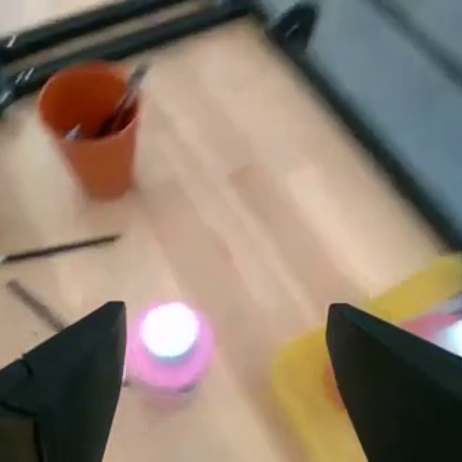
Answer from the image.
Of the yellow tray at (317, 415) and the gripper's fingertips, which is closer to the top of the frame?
the gripper's fingertips
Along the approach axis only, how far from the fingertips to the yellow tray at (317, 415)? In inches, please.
7.8 in
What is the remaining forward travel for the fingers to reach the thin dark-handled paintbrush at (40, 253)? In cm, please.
28.7 cm
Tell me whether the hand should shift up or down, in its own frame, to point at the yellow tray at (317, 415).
down
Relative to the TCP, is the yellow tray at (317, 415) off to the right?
yep
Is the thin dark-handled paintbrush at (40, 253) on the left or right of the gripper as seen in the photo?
left
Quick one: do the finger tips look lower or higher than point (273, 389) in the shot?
higher
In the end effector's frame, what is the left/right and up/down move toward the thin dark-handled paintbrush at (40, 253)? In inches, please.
left: 5.8 in; down: 3.8 in
